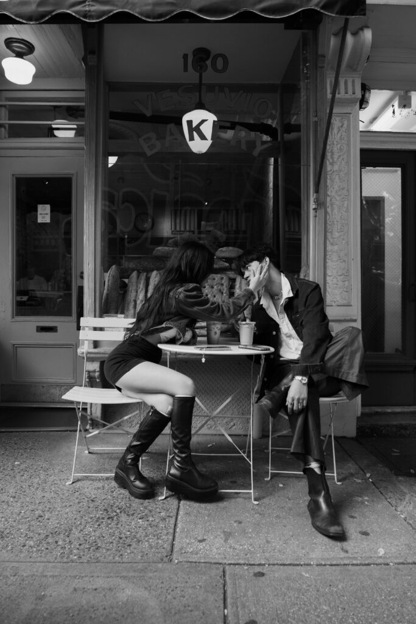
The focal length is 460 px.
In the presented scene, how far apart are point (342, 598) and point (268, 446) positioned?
202cm

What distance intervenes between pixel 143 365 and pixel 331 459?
1838 mm

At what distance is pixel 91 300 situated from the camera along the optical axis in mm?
4430

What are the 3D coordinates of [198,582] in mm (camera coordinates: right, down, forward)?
(-45, 1245, 2127)

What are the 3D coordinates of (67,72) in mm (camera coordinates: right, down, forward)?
(-1536, -2628, 5059)

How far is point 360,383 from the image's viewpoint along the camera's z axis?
291 centimetres

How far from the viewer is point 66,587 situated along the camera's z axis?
2.08 meters

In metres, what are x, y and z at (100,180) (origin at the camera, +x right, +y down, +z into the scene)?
(-1.05, -1.27, 4.48)

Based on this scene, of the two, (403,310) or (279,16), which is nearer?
(279,16)

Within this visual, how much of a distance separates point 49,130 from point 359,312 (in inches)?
154

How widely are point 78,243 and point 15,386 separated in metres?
1.75

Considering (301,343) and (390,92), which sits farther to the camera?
(390,92)

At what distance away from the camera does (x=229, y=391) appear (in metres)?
4.36

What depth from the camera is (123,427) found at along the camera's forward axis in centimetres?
441

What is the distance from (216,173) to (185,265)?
8.07 ft

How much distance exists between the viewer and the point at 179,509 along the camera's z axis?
2.86 metres

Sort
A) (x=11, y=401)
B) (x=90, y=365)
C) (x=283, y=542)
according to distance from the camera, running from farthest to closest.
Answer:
(x=11, y=401)
(x=90, y=365)
(x=283, y=542)

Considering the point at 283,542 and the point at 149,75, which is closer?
the point at 283,542

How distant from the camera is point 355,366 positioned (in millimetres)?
2922

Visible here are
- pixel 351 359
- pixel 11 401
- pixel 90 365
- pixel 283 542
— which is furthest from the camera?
pixel 11 401

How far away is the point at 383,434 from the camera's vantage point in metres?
4.41

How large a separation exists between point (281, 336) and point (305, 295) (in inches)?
13.5

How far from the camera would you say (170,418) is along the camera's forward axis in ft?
9.54
